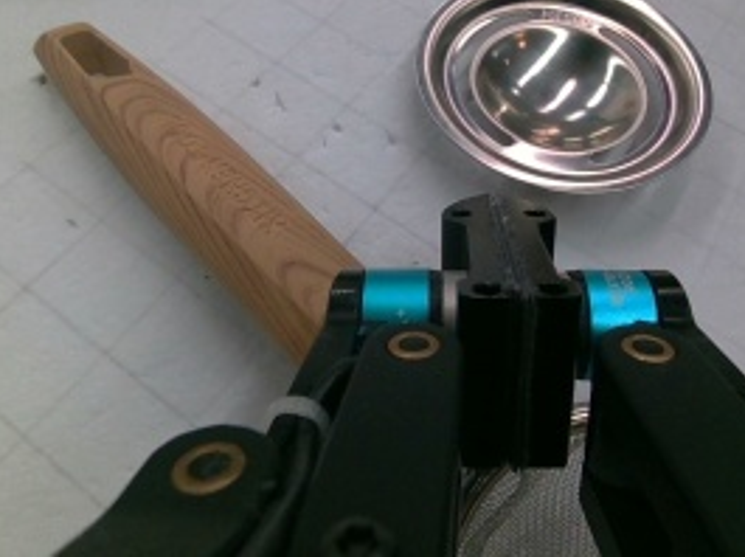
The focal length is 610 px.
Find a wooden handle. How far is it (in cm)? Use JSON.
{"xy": [274, 254], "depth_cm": 11.5}
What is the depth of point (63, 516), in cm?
10.8
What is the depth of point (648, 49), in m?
0.161
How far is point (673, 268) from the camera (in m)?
0.143
